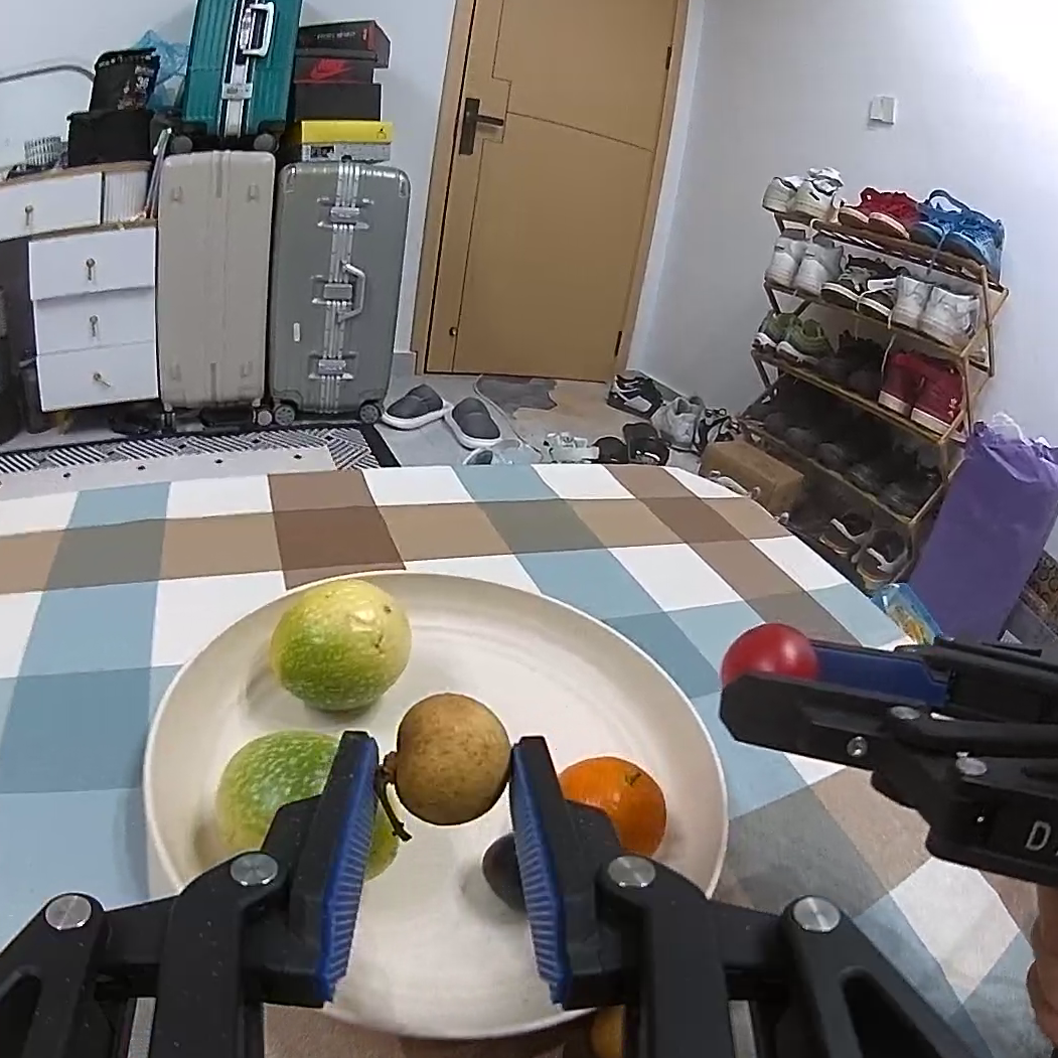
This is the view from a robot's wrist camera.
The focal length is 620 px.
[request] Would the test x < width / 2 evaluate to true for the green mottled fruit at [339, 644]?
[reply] yes
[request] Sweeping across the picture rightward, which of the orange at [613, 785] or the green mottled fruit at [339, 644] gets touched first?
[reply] the green mottled fruit
